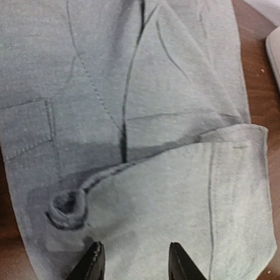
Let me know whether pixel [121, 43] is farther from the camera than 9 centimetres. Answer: Yes
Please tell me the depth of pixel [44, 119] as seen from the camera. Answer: 10.5 centimetres
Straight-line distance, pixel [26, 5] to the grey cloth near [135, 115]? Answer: 10.3 centimetres
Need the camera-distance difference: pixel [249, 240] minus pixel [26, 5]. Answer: 9.3 centimetres
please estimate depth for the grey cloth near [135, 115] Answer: 13.3 centimetres
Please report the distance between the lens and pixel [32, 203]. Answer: 10.2 centimetres
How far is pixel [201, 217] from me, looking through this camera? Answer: 15.2 centimetres
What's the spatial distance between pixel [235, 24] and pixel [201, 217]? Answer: 23.2 centimetres
